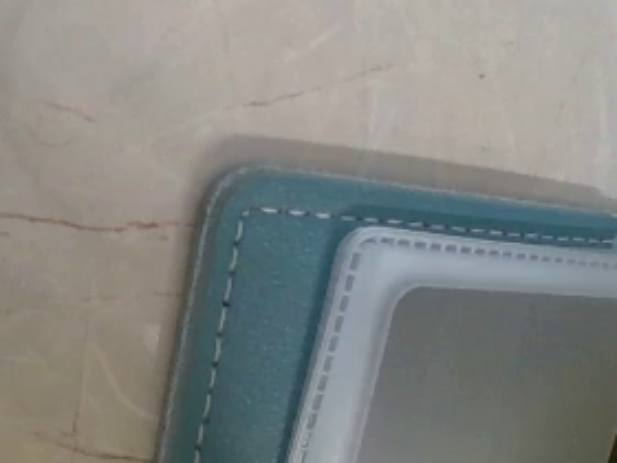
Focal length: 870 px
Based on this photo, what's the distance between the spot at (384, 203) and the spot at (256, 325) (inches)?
Roughly 0.7 inches in a straight line.

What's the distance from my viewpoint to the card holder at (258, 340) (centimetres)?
About 8.3 centimetres from the camera.

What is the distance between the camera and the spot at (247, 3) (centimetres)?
7.8 centimetres, roughly.

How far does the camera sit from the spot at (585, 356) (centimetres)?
The spot at (585, 356) sits about 11.4 centimetres away.

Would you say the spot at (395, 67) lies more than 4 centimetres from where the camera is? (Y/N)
Y

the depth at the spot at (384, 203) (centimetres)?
Its depth is about 8.9 centimetres.

